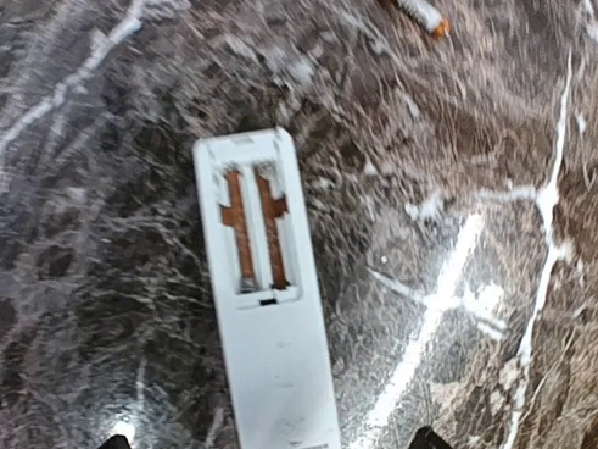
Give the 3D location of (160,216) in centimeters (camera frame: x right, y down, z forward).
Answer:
(-5.4, -0.3, 15.8)

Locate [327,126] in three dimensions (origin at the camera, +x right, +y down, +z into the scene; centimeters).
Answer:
(1.2, -4.1, 17.2)

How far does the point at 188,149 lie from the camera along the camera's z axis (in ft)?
0.536

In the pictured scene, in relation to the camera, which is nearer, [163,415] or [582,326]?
[163,415]

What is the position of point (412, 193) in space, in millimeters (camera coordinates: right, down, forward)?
(48, -13, 172)

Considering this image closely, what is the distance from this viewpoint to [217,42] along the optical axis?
0.172 meters

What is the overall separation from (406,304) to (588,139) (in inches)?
5.70

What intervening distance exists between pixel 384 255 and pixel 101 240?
11.4 centimetres

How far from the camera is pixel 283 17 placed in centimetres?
17.8

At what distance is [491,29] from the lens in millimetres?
193

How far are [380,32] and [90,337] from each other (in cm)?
18.6

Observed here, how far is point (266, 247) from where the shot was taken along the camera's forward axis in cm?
14.5

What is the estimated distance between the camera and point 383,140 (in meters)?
0.174

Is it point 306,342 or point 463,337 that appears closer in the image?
point 306,342

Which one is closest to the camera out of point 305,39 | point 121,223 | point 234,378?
point 234,378

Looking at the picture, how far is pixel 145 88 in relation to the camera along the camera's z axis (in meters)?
0.165

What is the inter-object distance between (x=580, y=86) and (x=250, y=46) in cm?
18.7

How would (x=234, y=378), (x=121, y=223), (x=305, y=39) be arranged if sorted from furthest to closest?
(x=305, y=39) → (x=121, y=223) → (x=234, y=378)

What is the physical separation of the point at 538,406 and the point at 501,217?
93mm

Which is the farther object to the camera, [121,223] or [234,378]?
[121,223]

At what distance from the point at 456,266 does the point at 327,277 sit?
0.057 m

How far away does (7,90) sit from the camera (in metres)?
0.157

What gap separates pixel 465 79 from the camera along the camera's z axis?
18.5 cm
